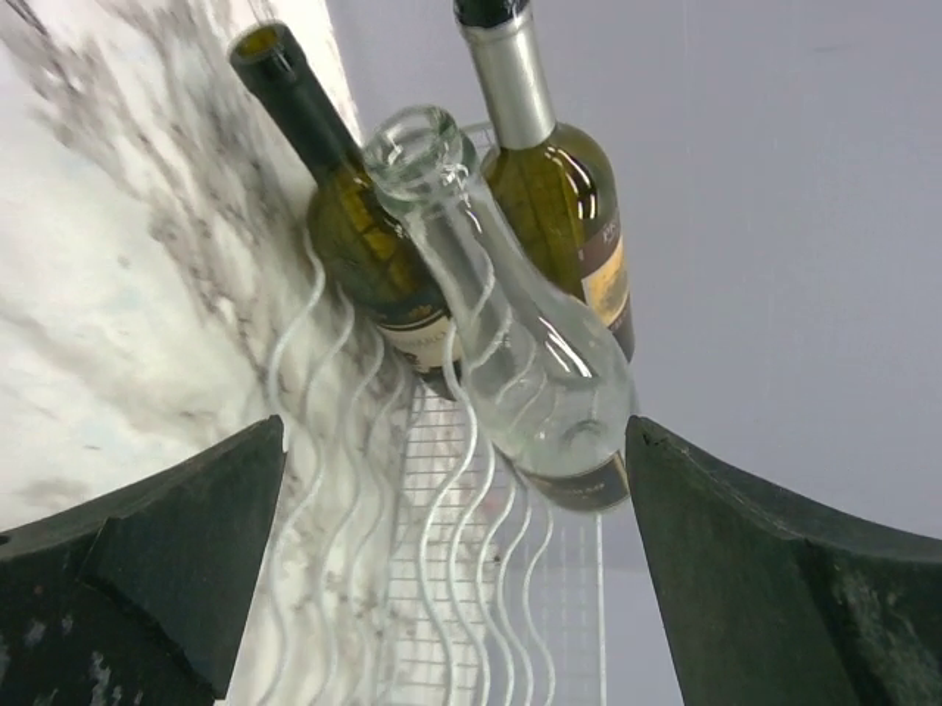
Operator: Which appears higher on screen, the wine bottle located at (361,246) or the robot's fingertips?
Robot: The wine bottle located at (361,246).
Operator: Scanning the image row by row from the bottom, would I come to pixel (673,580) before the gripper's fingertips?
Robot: Yes.
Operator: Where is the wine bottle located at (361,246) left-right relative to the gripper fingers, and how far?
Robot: Left: 5.5 cm.
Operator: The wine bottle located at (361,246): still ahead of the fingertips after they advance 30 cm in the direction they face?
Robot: No.
